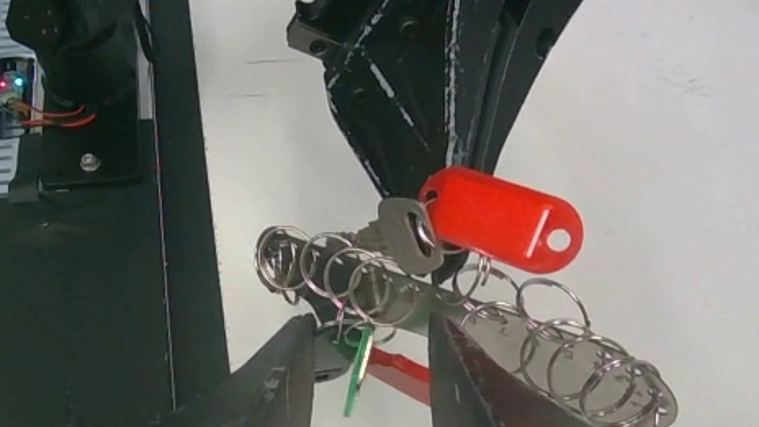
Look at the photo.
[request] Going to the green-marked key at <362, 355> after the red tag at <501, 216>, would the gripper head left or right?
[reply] Left
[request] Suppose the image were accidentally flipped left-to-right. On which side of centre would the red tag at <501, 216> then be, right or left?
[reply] Left
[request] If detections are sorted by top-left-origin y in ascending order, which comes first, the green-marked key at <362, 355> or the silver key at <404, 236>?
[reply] The silver key
